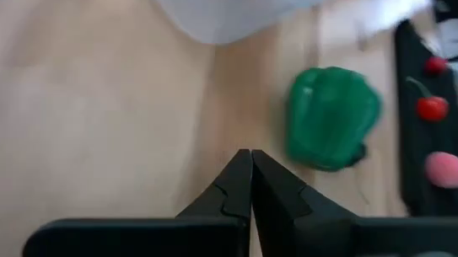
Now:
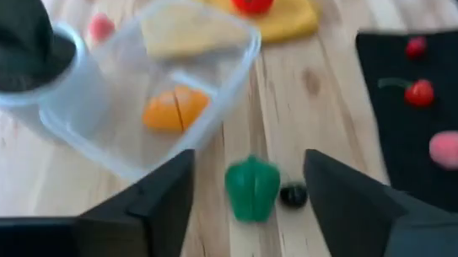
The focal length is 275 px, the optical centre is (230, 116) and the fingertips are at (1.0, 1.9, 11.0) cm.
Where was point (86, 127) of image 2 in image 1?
out of view
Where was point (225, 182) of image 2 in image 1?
[287, 92]
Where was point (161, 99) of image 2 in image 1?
out of view
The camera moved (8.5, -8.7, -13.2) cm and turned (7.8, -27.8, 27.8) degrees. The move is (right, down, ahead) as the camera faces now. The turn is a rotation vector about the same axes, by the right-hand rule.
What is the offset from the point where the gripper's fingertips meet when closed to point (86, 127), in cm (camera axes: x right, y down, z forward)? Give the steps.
Match in image 1: out of view, so can't triangulate
Estimated depth ≈ 28.7 cm
Right of the camera ≈ -15.2 cm
Down from the camera ≈ 1.2 cm
From the fingertips = (right, down, depth) - fingertips = (-15.2, 1.2, 28.7) - (1.0, 1.9, 11.0) = (-16.2, -0.7, 17.7) cm
Between the fingers? no
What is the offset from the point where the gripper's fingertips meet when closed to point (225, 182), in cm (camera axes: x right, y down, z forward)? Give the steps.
Match in image 1: (287, 92)
Lens distortion: small
With the camera's turn undone = (287, 92) rotated by (-7.8, 27.8, -27.8) degrees = (434, 61)
Parallax in x = 434 - 225 = 209 px
Pixels from centre = 434 - 230 = 204 px
Depth = (focal length × move right - pixels from centre × move ahead) / parallax = (275 × 8.5 - 204 × (-13.2)) / 209 = (2337.5 - (-2692.8)) / 209 = 5030.3 / 209 = 24.1 cm
Right of the camera = (x - centre x) × depth / focal length = (225 - 230) × 24.1 / 275 = -0.4 cm
Down from the camera = (y - centre y) × depth / focal length = (182 - 116) × 24.1 / 275 = 5.8 cm
From the fingertips = (right, down, depth) - fingertips = (-0.4, 5.8, 24.1) - (1.0, 1.9, 11.0) = (-1.4, 3.9, 13.1) cm
Between the fingers? no
